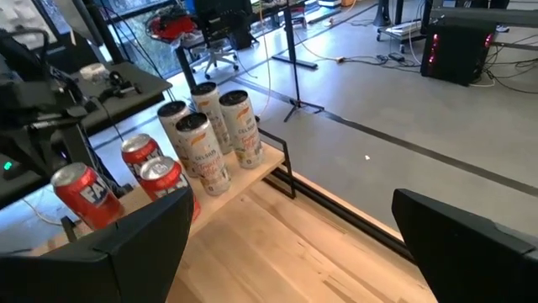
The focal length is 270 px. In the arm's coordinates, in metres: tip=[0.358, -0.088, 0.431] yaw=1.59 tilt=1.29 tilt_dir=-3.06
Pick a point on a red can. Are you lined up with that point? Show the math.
Red can: pixel (140, 150)
Going straight down, the gripper lands: below the image
Gap right in the image ≈ -0.285 m
Gap up in the image ≈ 0.308 m
Image right, in the arm's axes = (cos(yaw), sin(yaw)) = (cos(1.59), sin(1.59)) = (-0.019, 1.000)
Image up, in the arm's axes = (-sin(yaw), cos(yaw)) = (-1.000, -0.019)
Move = gap right × image right + gap up × image up = -0.285 × (-0.019, 1.000) + 0.308 × (-1.000, -0.019) = (-0.303, -0.291) m
New position = tip + move = (0.358, -0.088) + (-0.303, -0.291) = (0.055, -0.379) m
Length of the move = √((-0.303)² + (-0.291)²) = 0.420 m
Lined up (within 0.02 m)? 0.420 ≥ 0.02, so no
